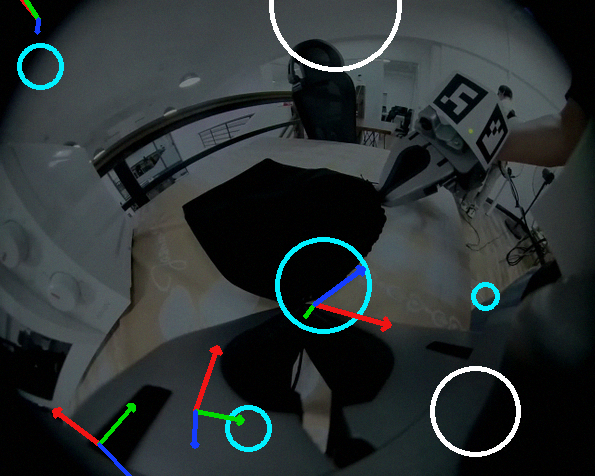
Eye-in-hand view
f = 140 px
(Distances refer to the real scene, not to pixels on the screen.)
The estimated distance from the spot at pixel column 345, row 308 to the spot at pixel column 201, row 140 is 7.596 m.
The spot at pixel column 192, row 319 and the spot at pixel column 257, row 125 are 3.033 m apart.
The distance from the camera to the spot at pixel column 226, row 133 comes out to 3.946 m.
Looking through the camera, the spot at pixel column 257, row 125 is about 2.148 m away.
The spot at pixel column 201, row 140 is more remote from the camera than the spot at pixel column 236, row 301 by 4.569 m.
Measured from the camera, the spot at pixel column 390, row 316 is 0.097 m away.
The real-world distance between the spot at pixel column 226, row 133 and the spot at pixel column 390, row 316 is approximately 5.951 m.
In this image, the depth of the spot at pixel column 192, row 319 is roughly 0.108 m.
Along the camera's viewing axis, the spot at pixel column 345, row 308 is 0.109 m out.
